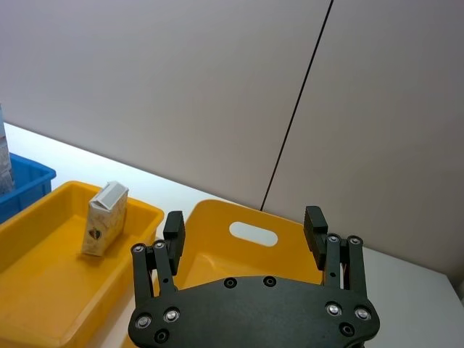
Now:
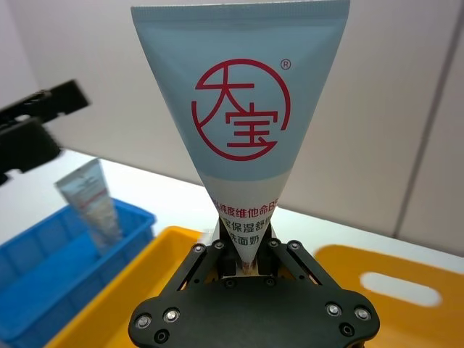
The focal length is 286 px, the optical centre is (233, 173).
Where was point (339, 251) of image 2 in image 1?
[216, 205]
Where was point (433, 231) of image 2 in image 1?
[285, 206]
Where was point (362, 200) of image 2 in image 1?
[239, 179]
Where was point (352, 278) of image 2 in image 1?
[223, 227]
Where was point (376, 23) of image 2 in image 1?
[261, 45]
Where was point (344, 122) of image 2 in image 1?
[232, 115]
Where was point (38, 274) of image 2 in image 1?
out of view
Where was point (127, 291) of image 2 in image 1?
[22, 232]
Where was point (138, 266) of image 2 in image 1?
[36, 210]
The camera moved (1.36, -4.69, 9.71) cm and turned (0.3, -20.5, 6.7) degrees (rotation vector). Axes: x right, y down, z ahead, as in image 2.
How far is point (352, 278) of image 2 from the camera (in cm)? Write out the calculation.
Match in image 1: (223, 227)
Lens distortion: small
Corrected for the turn = (223, 227) rotated by (-0.3, 20.5, -6.7) degrees = (336, 226)
Parallax in y = 226 − 278 = -52 px
Pixels from centre = 226 − 173 = 53 px
Depth = (focal length × move down − pixels from centre × move ahead) ÷ parallax = (286 × (-4.69) − 53 × 9.71) ÷ (-52) = (-1341.34 − 514.63) ÷ (-52) = -1855.97 ÷ (-52) = 35.7 cm
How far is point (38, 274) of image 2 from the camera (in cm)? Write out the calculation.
Match in image 1: out of view, so can't triangulate
Estimated depth ≈ 46.3 cm
